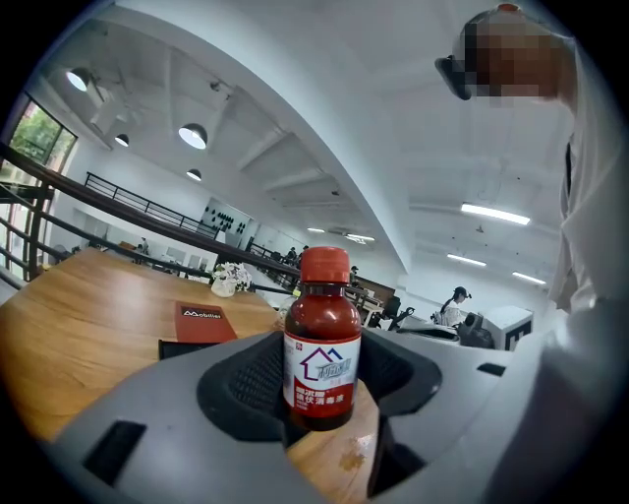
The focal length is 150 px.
**Question:** The spot at pixel (242, 181) and the small dark-red bottle at (321, 346): distance in metres? Tell me briefly.
**Answer:** Somewhere around 6.76 meters.

**Question:** I want to know how far the spot at pixel (382, 288) is from the camera. I need it in metres. Tell me briefly.
**Answer:** 5.43 meters from the camera.

**Question:** With the spot at pixel (293, 131) as zero, what's the depth of the spot at pixel (272, 193) in metres? Tell me briefly.
**Answer:** My estimate is 4.82 meters.

